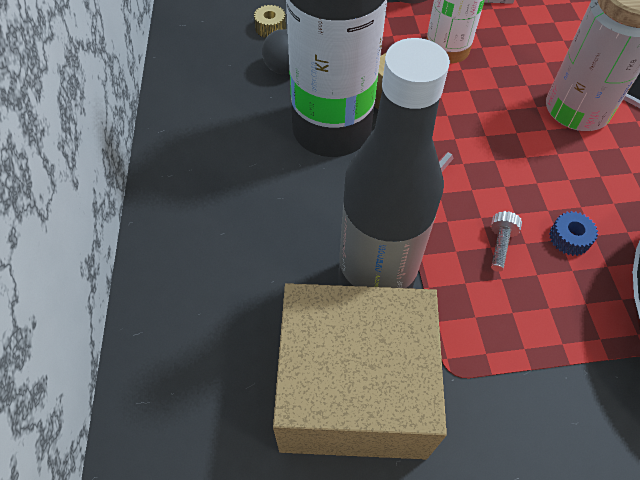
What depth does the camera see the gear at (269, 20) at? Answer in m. Measured from the camera, the gear at (269, 20) is 0.61 m away.
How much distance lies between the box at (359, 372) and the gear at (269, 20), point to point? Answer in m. The straight-line distance between the box at (359, 372) and the gear at (269, 20) is 0.41 m.
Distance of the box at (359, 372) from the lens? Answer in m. In camera coordinates, the box at (359, 372) has a depth of 0.36 m.
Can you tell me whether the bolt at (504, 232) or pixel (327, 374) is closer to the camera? Of the bolt at (504, 232) and pixel (327, 374), the shallower in depth is pixel (327, 374).
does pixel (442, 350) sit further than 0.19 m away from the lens Yes
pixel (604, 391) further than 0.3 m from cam Yes
